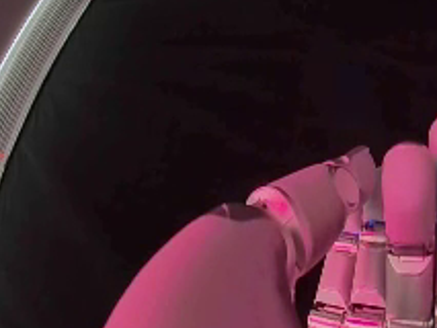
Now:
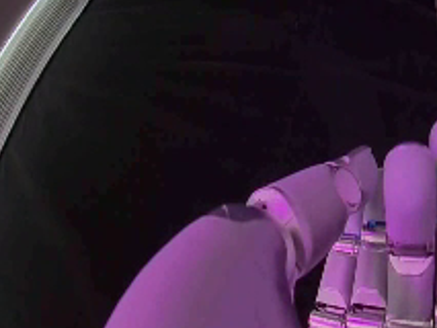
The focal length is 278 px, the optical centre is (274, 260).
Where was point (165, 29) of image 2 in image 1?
[173, 18]
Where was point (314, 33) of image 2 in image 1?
[324, 14]
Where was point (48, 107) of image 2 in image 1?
[58, 103]
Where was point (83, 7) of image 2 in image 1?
[88, 0]
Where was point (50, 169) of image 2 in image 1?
[63, 163]
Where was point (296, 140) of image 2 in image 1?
[310, 120]
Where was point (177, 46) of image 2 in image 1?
[186, 33]
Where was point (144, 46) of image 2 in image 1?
[153, 35]
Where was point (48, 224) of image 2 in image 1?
[63, 217]
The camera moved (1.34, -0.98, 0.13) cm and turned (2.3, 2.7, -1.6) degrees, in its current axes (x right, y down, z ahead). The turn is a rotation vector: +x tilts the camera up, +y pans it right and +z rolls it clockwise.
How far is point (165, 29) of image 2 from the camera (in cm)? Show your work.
Match in image 1: (173, 18)
Lens distortion: too large to triangulate
Depth by eye ≈ 94.3 cm
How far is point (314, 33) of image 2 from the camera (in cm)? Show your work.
Match in image 1: (324, 14)
Lens distortion: too large to triangulate
Depth by eye ≈ 84.3 cm
